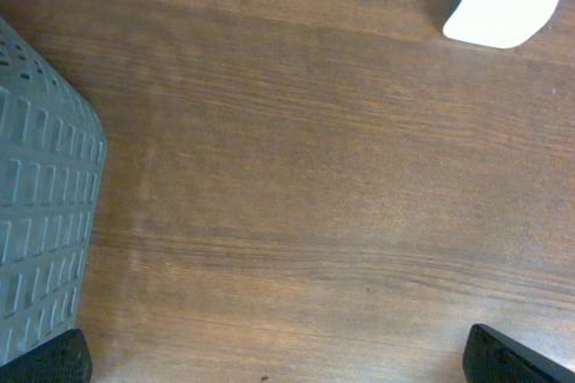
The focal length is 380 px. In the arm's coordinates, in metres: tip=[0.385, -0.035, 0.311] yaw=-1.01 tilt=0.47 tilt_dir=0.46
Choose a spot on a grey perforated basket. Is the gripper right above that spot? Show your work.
Grey perforated basket: pixel (8, 180)
Spot straight below the gripper: (265, 246)
Error right in the image ≈ -0.153 m
Error up in the image ≈ 0.051 m
Image right, in the arm's axes = (cos(yaw), sin(yaw)) = (cos(-1.01), sin(-1.01)) = (0.532, -0.847)
Image up, in the arm's axes = (-sin(yaw), cos(yaw)) = (0.847, 0.532)
Move = error right × image right + error up × image up = -0.153 × (0.532, -0.847) + 0.051 × (0.847, 0.532) = (-0.038, 0.157) m
Target = tip + move = (0.385, -0.035) + (-0.038, 0.157) = (0.347, 0.122) m
Distance to move = √((-0.038)² + 0.157²) = 0.162 m
Lined up (within 0.02 m)? 0.162 ≥ 0.02, so no
